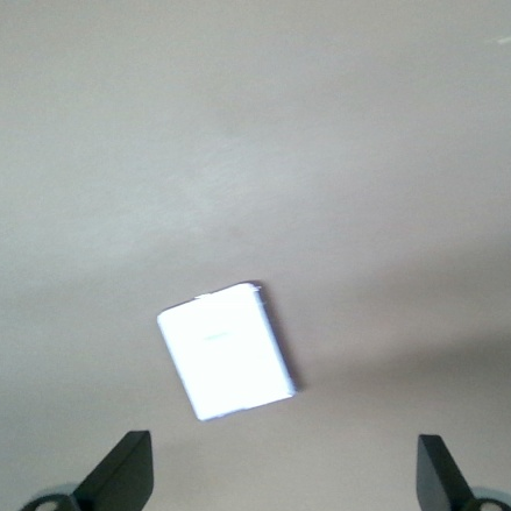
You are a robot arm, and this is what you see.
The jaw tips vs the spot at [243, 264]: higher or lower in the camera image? lower
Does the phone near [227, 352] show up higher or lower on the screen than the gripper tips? higher
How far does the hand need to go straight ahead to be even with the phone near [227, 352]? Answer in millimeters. 164 millimeters
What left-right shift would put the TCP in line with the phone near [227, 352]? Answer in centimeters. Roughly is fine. left by 5 centimeters
